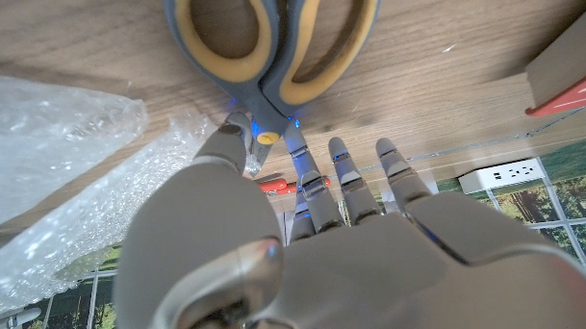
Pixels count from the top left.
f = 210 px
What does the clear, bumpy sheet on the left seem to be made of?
Clear plastic
Please report the distance between the lens and the spot at pixel <454, 146>.
318mm
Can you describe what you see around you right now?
My metallic hand is reaching towards a pair of scissors with grey and yellow handles, over a wooden surface. Clear bubble wrap lies on the left, and a white power outlet strip is visible on the right. There are also some red items beyond my fingers.
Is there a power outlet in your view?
Yes, there is a white one on the right.
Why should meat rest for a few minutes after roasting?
Resting helps the meat hold on to its juices when it is cut.
Please determine how far apart the scissors seen at <268, 52> and the spot at pixel <454, 146> are.
334mm
When you look at this photo, can you tell me which of the two, the scissors seen at <268, 52> or the spot at pixel <277, 124>, is positioned farther away from the camera that took it?
the spot at pixel <277, 124>
